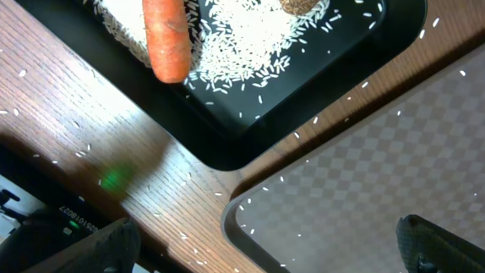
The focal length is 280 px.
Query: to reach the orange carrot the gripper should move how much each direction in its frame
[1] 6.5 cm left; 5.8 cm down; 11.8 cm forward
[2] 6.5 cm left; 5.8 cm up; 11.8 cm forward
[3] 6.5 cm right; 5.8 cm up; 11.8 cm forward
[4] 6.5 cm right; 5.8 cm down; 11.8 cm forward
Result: 2
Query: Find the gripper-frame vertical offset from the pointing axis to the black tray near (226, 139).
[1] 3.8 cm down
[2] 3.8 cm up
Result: 1
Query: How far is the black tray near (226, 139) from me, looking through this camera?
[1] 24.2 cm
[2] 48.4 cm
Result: 1
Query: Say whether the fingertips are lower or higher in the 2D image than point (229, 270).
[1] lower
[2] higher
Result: 2
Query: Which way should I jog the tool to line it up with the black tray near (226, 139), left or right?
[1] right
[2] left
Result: 2
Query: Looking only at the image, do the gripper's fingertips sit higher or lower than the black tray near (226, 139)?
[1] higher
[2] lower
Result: 2
